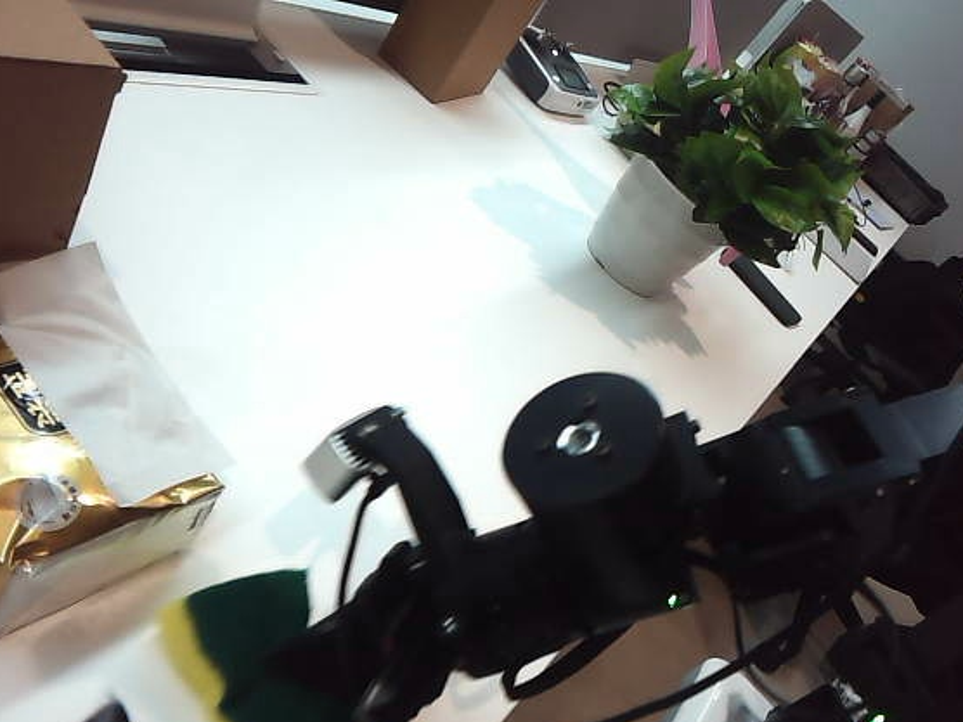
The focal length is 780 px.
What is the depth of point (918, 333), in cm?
282.8
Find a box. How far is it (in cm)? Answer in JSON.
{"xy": [4, 120], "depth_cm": 30.3}
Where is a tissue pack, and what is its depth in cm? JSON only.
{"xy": [52, 502], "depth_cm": 30.8}
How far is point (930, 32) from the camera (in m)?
3.078
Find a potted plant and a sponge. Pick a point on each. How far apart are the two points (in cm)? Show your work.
Potted plant: at (678, 208), depth ≈ 85.8 cm
Sponge: at (271, 691), depth ≈ 35.8 cm
Gap in the image plane ≈ 46.1 cm
Depth gap = 85.8 - 35.8 = 50.0 cm
Total distance = √(gap in the image plane² + depth gap²) = √(46.1² + 50.0²) = 68.0 cm
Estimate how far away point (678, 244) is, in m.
0.891
